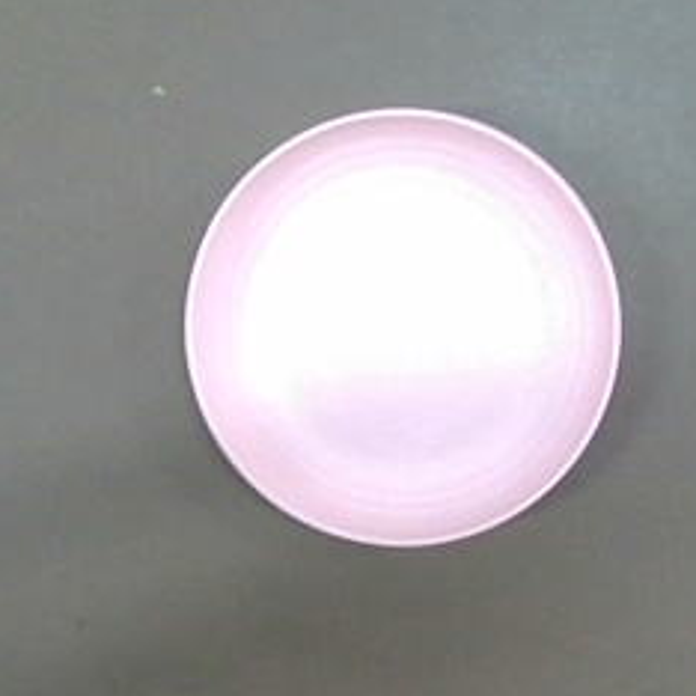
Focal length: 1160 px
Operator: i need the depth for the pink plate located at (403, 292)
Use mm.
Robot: 537 millimetres
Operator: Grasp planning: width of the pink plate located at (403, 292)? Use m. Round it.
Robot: 0.20 metres
